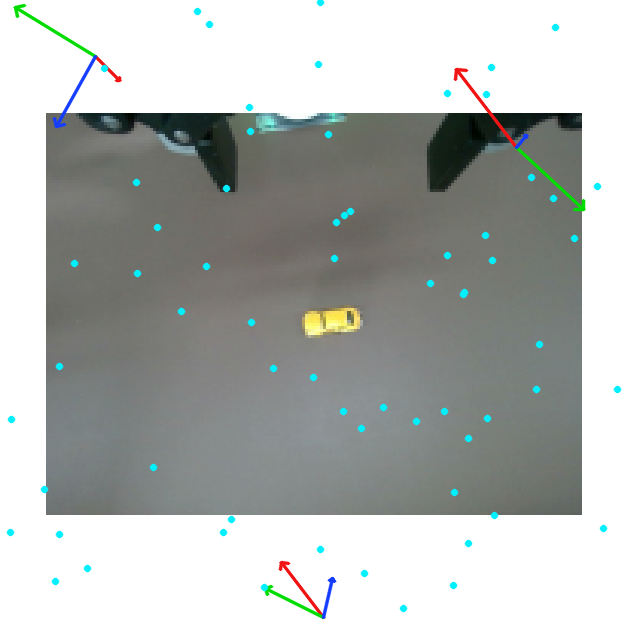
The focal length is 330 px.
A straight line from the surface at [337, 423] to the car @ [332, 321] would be 0.187 m long.
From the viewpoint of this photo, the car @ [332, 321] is 0.596 m away.
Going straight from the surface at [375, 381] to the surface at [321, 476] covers 0.195 m.
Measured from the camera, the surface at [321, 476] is 0.581 m away.
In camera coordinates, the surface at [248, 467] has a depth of 0.591 m.
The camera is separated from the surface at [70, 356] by 0.643 m.
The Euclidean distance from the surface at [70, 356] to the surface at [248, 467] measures 0.418 m.
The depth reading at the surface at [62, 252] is 0.683 m.
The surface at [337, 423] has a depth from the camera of 0.596 m.
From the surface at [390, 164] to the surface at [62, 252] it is 0.718 m.
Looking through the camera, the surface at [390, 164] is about 0.677 m away.
